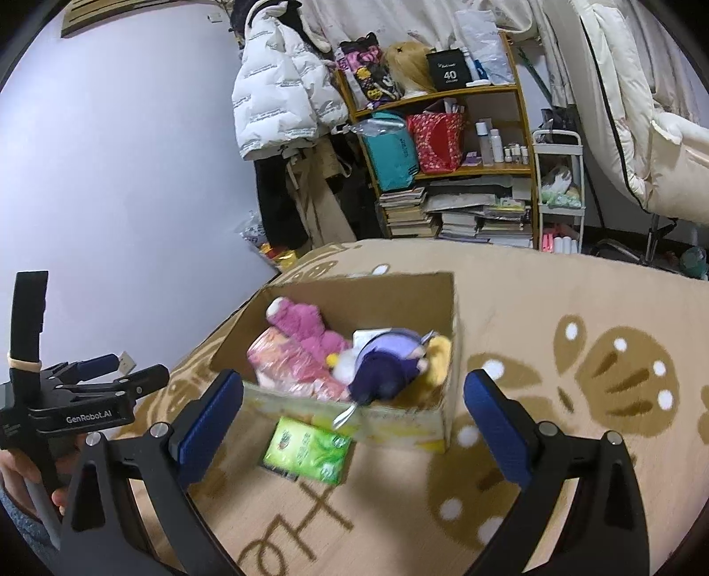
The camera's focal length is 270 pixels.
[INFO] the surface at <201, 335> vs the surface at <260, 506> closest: the surface at <260, 506>
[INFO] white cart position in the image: <559, 191>
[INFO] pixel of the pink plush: <306, 326>
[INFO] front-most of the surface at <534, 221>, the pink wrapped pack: the pink wrapped pack
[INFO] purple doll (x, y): <390, 363>
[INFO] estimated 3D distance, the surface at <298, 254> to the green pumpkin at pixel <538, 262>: not in this picture
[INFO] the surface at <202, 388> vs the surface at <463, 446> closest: the surface at <463, 446>
